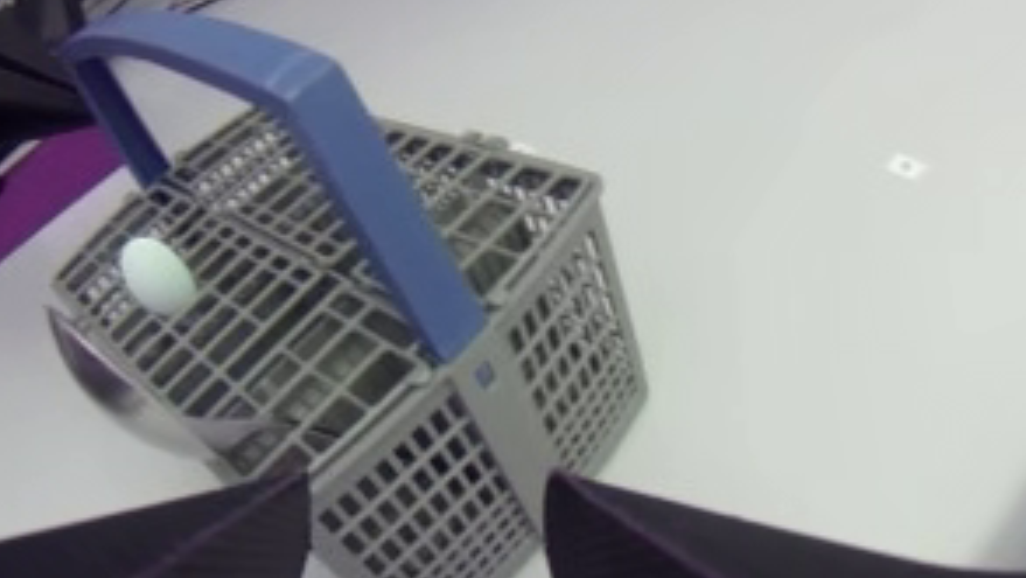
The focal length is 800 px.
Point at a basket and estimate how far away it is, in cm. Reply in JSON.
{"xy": [404, 362], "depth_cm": 23.0}
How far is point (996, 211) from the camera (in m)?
0.32
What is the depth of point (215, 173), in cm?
34.5
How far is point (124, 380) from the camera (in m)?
0.27
